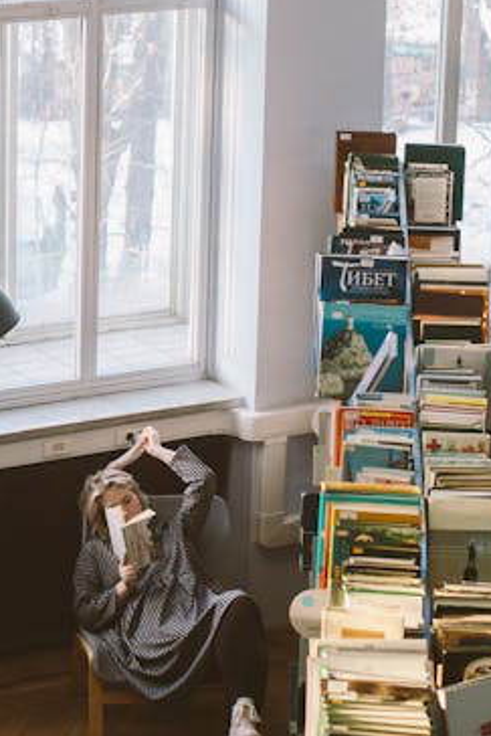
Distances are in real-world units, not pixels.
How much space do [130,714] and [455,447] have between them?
205 cm

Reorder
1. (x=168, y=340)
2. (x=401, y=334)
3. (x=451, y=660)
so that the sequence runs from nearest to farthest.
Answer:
(x=451, y=660) → (x=401, y=334) → (x=168, y=340)

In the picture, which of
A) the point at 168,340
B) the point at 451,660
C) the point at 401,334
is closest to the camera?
the point at 451,660

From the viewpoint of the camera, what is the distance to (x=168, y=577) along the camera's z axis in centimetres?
804

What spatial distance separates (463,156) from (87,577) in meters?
2.13

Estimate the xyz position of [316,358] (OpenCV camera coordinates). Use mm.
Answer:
(254, -32, 8043)

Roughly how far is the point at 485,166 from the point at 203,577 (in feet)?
8.94

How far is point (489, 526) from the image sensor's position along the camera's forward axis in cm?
656

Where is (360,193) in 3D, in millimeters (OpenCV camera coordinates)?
(423, -641, 8246)

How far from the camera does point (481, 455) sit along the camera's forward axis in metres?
7.09

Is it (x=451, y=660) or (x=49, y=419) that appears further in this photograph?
(x=49, y=419)

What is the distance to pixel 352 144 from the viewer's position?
862 centimetres

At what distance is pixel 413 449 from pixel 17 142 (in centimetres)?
239

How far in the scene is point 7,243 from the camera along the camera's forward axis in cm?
865

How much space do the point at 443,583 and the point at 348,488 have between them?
1.29 ft

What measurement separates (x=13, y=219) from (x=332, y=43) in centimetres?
141

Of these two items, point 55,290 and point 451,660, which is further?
point 55,290

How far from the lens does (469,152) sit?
32.1ft

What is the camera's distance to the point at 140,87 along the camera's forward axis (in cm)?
881

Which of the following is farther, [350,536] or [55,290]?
[55,290]

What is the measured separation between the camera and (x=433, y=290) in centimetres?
787

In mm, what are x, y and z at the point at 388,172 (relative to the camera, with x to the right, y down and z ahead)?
(535, -726, 8375)

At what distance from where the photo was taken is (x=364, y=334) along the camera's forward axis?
7.78 metres
